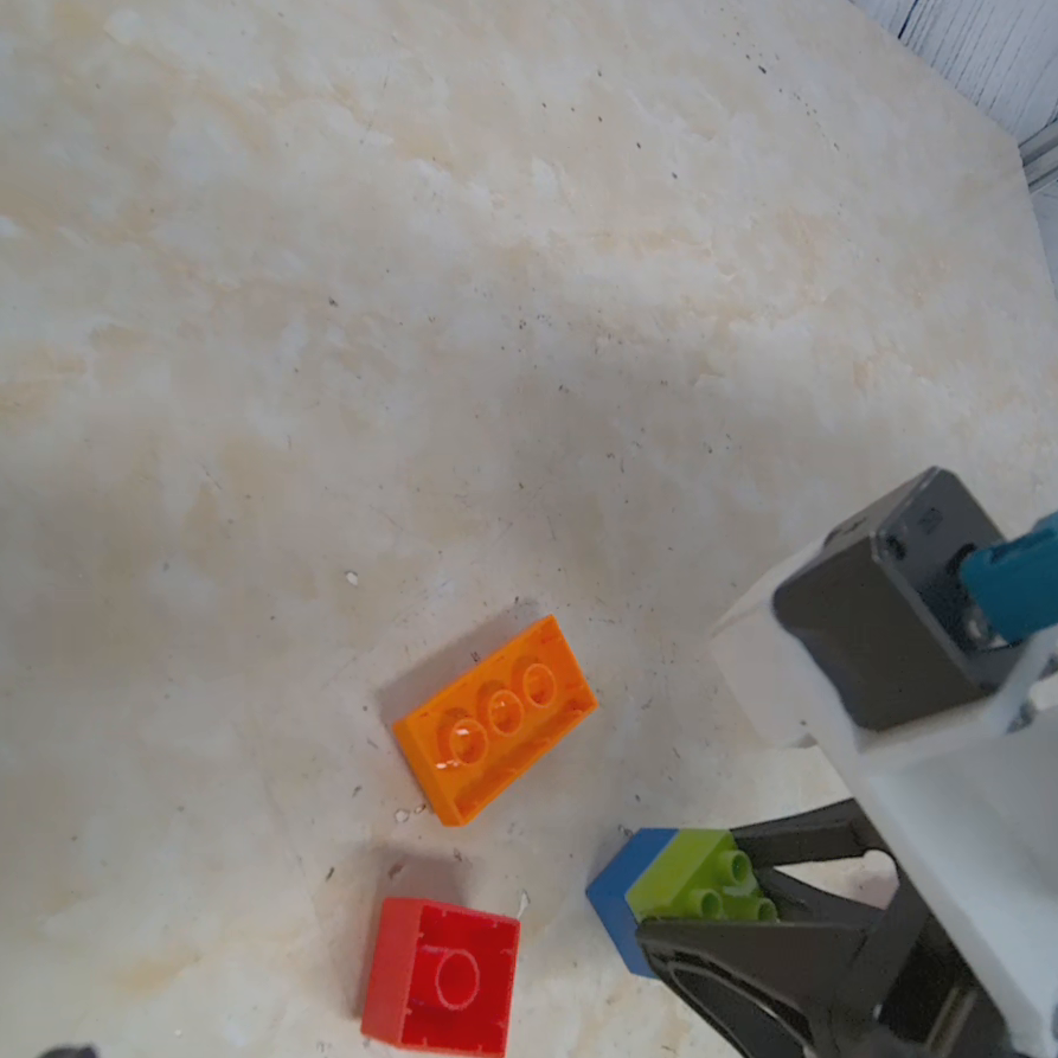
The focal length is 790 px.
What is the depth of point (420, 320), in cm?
26.0
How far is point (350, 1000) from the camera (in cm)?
20.0
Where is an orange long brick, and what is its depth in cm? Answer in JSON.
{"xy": [517, 704], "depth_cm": 23.3}
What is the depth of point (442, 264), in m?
0.271
